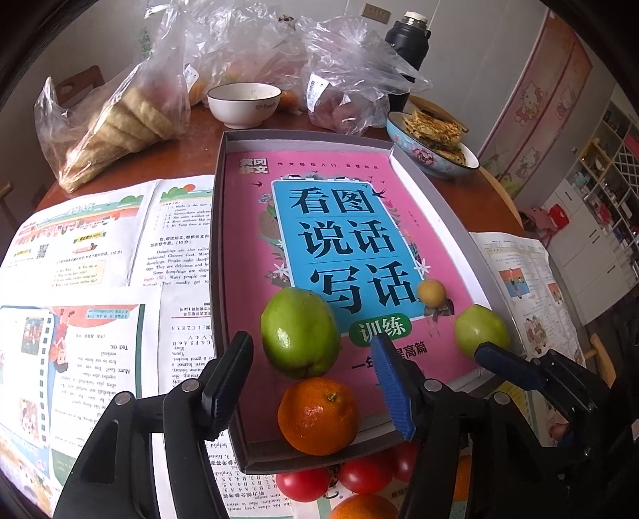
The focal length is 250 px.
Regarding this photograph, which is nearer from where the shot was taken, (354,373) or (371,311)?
(354,373)

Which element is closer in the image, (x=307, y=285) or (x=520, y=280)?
(x=307, y=285)

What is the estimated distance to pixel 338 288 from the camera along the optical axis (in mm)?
182

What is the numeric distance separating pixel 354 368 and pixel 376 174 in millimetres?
234

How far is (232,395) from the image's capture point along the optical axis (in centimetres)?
7.9

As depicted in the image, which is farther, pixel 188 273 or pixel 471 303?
pixel 471 303

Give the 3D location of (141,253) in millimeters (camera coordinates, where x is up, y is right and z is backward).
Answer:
(17, -150, -175)

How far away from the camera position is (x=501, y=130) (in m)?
1.078

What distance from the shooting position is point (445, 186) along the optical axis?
0.345 metres

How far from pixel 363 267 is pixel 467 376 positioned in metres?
0.127

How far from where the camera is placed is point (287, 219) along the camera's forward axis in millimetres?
211

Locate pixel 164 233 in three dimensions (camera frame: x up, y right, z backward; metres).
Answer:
(0.035, -0.135, -0.190)

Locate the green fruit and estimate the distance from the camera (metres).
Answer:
(300, 331), 0.117 metres

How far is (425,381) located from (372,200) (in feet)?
0.704

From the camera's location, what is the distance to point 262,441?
4.43 inches

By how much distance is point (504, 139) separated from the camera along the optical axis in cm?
113.9

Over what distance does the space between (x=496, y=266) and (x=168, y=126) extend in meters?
0.481

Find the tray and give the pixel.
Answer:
[217, 248]

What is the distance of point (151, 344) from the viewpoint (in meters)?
0.138
